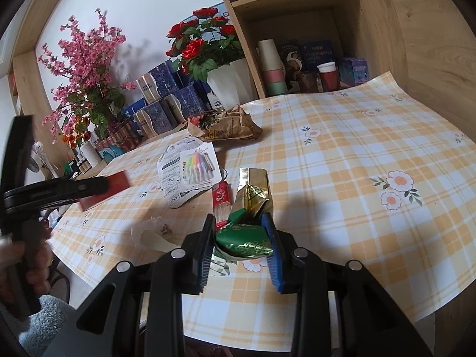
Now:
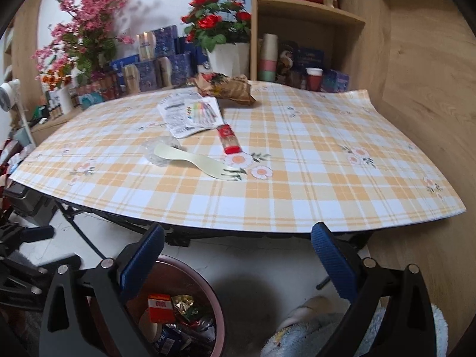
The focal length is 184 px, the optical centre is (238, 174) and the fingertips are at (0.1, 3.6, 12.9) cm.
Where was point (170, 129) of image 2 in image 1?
[165, 197]
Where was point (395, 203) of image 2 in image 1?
[445, 267]
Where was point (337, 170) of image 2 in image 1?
[366, 232]
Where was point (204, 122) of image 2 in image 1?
[200, 180]
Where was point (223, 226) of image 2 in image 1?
[201, 337]
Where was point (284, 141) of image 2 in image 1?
[294, 194]
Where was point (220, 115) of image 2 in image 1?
[218, 165]
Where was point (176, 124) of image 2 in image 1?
[172, 189]
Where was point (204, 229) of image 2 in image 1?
[185, 337]
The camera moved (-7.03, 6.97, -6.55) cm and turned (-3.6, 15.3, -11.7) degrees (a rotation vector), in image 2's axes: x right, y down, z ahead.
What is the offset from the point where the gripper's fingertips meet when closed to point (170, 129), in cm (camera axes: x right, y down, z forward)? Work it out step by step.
Match in image 1: (165, 197)
Lens distortion: small
Without the rotation = (165, 197) rotated by (3.6, -15.3, 11.7) degrees = (98, 165)
Shift in x = 98 − 170 = -72 px
Pixels from centre = 98 − 238 = -140 px
Depth = (focal length × move right − pixels from centre × move ahead) / shift = (184 × (-7.03) − (-140) × (-6.55)) / (-72) = (-1293.52 − 917) / (-72) = -2210.52 / (-72) = 30.7 cm
Right of the camera ≈ -12.3 cm
Down from the camera ≈ -8.0 cm
From the fingertips = (right, down, depth) − fingertips = (-12.3, -8.0, 30.7) − (0.1, 3.6, 12.9) = (-12.4, -11.6, 17.8) cm
If I closed now, would that point be between the fingertips? no
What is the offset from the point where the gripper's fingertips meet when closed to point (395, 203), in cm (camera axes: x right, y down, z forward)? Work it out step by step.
Match in image 1: (445, 267)
Lens distortion: too large to triangulate
Estimated depth ≈ 17.4 cm
Right of the camera ≈ 20.7 cm
Down from the camera ≈ 3.8 cm
From the fingertips = (right, down, depth) − fingertips = (20.7, 3.8, 17.4) − (0.1, 3.6, 12.9) = (20.6, 0.2, 4.5) cm
If I closed now, would that point be between the fingertips? no
